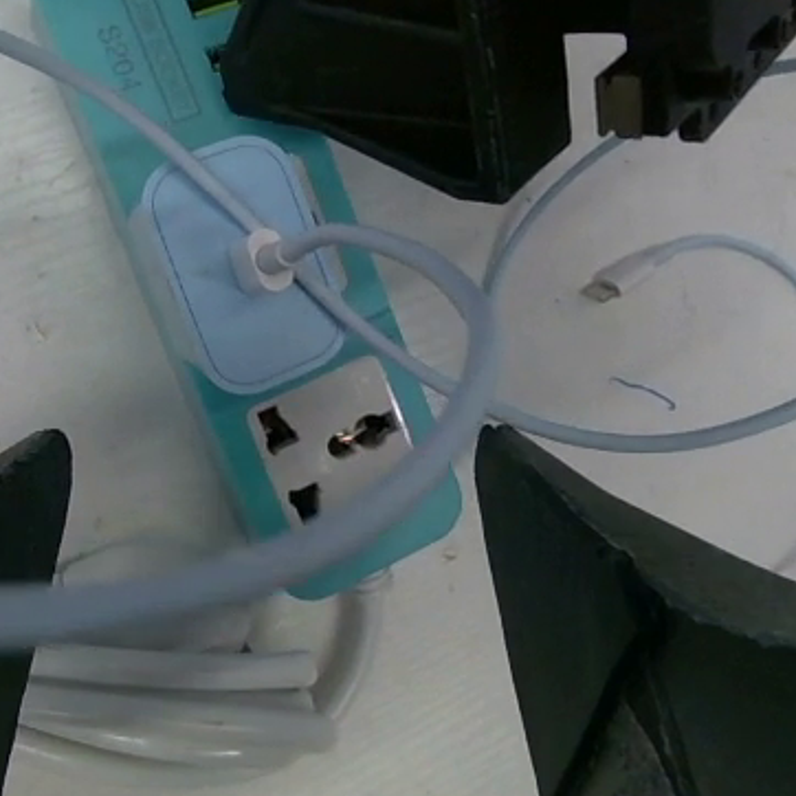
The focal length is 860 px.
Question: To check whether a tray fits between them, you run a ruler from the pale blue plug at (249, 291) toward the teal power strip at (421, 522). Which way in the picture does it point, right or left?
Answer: right

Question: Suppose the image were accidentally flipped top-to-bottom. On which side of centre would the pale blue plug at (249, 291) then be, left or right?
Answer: left

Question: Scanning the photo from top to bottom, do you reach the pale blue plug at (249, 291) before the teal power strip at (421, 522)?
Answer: yes

